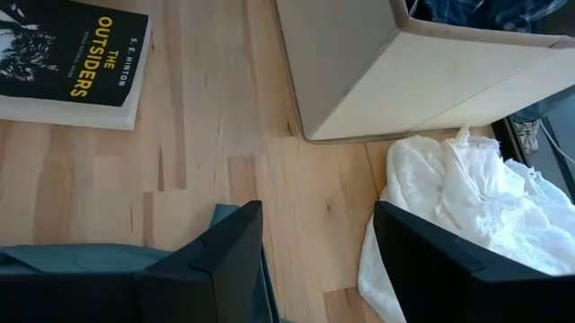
Q1. how far is the white garment located at column 486, row 197 in front of gripper along the direction its pointing
I need it in centimeters. Format: JSON
A1. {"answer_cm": 19.4}

Q2. Determine the left-right offset of the white garment located at column 486, row 197 from the fingertips. I need it in centimeters. Format: JSON Count left as positive.
A2. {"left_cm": -20.7}

